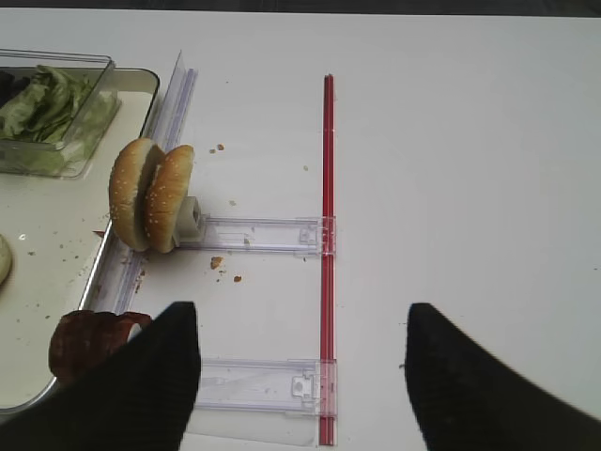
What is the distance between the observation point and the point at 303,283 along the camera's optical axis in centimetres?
37.9

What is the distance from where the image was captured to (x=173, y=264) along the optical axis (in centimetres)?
39.0

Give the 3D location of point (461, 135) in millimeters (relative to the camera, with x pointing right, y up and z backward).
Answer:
(167, 80, -487)

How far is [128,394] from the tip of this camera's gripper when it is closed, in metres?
0.052

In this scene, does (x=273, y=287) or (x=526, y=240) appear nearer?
(x=273, y=287)

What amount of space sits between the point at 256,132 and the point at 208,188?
3.53 inches

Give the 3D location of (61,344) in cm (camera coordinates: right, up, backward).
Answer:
(-14.6, -8.0, -28.0)

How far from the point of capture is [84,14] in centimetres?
63.0

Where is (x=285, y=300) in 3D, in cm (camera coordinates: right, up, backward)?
(-1.4, -7.2, -37.0)

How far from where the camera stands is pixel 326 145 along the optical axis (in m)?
0.478

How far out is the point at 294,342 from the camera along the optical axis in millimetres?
348

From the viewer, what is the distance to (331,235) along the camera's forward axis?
408 millimetres

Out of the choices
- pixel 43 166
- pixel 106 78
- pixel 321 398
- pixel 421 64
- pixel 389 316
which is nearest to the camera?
pixel 321 398

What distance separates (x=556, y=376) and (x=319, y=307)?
0.178 meters

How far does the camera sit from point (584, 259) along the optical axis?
1.294 ft

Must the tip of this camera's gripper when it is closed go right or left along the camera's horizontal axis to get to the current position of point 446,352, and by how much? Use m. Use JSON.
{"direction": "right", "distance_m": 0.028}

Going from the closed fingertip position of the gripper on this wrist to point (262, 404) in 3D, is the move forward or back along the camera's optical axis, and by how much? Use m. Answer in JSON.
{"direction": "forward", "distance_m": 0.202}

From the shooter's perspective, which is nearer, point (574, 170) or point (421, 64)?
point (574, 170)

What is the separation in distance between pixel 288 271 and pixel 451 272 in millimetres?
137

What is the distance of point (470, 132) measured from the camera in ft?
1.605

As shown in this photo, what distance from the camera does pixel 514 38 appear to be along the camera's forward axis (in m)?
0.598

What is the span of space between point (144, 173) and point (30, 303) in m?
0.145

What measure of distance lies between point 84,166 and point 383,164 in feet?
0.978

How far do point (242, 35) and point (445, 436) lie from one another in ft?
1.933

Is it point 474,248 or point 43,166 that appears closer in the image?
point 474,248

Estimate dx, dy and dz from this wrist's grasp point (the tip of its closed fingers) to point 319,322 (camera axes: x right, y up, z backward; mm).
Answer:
(13, -54, -239)

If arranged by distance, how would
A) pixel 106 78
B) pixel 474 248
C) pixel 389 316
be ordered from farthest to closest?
1. pixel 106 78
2. pixel 474 248
3. pixel 389 316
